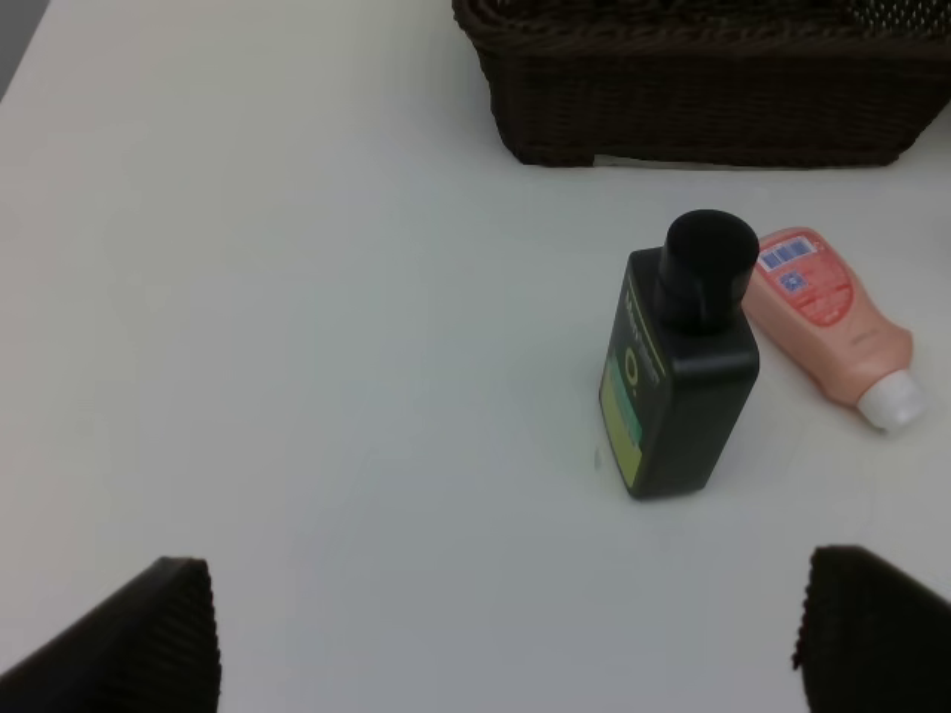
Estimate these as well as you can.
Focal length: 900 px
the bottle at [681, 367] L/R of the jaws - Right.
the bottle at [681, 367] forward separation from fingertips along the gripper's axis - 7.8 inches.
